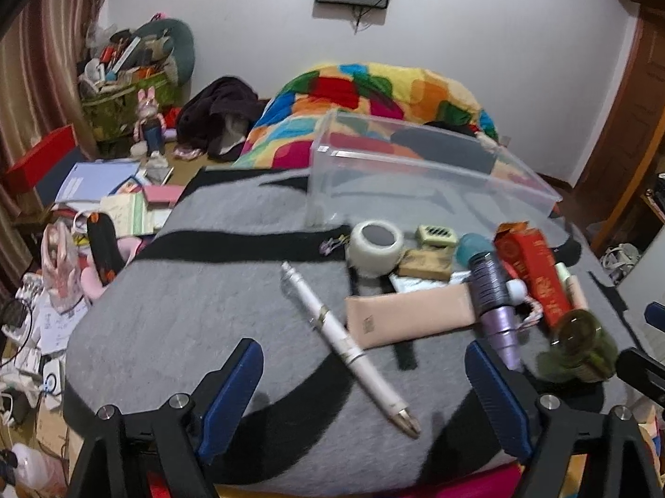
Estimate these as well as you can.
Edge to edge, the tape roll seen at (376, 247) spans 3.8 centimeters.
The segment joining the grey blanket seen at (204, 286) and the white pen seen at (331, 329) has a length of 9.7 centimeters.
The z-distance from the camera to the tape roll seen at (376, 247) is 19.8 centimeters.
